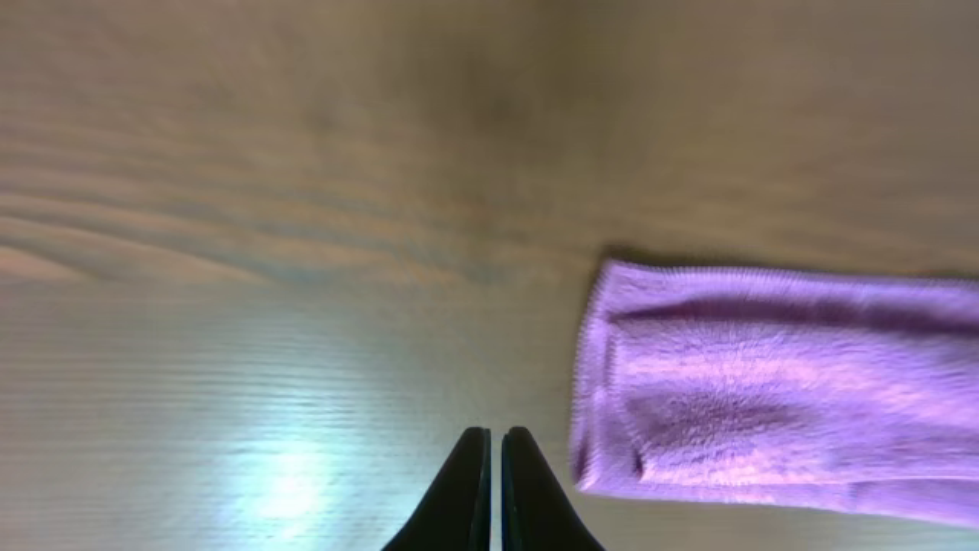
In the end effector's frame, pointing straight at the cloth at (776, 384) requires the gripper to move down.
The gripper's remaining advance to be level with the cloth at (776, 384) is 13.1 cm.
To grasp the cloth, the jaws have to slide right.
